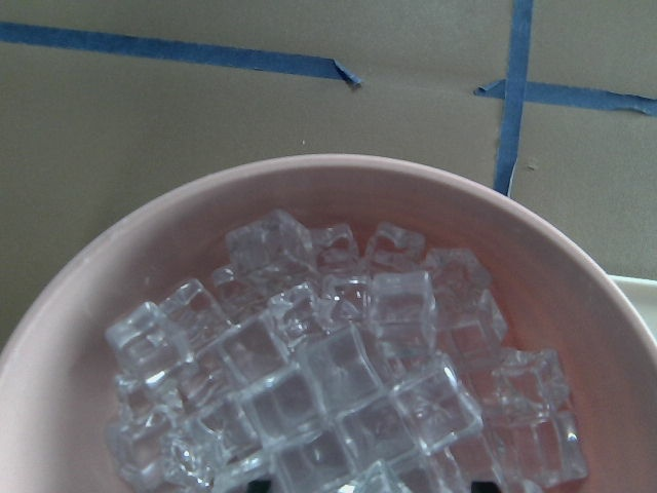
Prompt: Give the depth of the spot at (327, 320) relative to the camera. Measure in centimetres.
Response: The camera is 17.0 cm from the spot at (327, 320).

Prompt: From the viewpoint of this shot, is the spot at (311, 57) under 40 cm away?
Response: Yes

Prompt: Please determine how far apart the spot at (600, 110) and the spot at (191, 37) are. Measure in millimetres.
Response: ~206 mm

